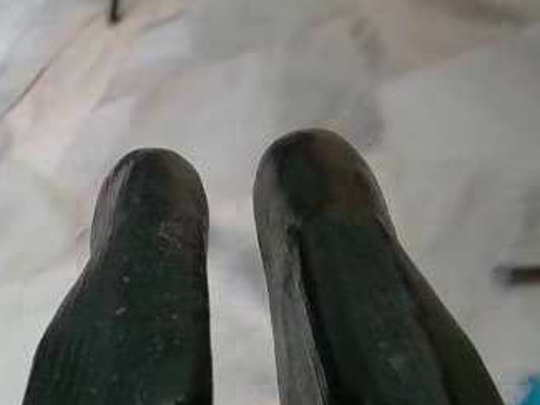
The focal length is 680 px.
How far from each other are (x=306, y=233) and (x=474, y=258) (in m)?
0.843

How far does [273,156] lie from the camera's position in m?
0.100

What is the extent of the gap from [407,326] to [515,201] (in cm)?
89.5

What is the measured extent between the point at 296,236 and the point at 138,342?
23mm

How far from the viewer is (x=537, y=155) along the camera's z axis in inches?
36.80

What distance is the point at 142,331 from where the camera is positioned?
60 millimetres

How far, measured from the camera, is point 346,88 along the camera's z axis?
1074 mm

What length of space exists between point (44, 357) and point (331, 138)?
55 millimetres

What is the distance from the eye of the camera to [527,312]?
0.849 m

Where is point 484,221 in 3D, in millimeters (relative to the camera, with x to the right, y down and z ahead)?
(268, 22, 898)

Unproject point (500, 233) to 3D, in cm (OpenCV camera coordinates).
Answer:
(28.5, 3.7, 88.9)

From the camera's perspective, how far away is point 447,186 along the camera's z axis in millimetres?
931

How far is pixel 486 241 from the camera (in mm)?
887

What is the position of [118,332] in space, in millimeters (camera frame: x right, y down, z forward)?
(-14, 12, 60)

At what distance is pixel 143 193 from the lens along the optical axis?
0.083 m

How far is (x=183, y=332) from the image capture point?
0.200ft
